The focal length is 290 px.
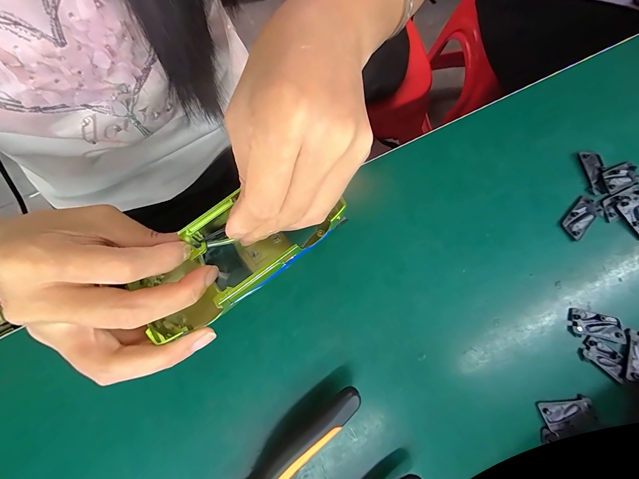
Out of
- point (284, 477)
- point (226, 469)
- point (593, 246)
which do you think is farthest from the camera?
point (593, 246)

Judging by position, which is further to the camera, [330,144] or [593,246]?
[593,246]

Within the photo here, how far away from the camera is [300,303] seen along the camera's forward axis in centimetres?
19.5

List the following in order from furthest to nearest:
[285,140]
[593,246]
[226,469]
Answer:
[593,246]
[226,469]
[285,140]

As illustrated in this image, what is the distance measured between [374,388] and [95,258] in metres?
0.172

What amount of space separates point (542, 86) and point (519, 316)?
0.219 m

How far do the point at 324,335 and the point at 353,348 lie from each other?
21mm

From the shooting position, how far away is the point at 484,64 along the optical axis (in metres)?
0.594

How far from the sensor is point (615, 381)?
18.5 cm

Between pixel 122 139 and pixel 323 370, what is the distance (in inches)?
10.44

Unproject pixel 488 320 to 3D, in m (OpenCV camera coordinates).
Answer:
(0.113, 0.054, 0.192)

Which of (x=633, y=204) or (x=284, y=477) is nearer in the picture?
(x=284, y=477)

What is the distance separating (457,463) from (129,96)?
13.93 inches

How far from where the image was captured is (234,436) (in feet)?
0.588

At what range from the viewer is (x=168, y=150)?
0.970ft

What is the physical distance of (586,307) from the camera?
0.642 ft

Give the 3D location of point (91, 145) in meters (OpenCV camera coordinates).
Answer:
(-0.211, -0.087, 0.265)

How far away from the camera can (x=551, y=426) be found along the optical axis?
179 mm

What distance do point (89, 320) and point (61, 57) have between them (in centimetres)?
17.0

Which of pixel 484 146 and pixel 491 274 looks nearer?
pixel 491 274

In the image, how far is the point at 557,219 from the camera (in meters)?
0.208

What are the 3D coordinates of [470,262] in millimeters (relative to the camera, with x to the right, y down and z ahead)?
(106, 16, 201)

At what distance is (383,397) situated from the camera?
0.183 metres
